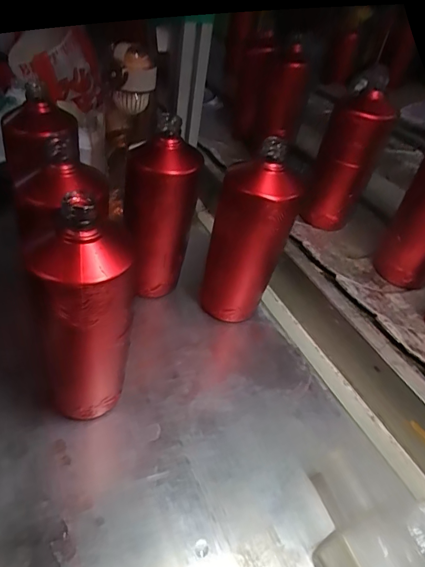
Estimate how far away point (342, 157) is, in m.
0.60
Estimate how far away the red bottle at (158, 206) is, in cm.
50.2
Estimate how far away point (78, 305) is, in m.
0.32
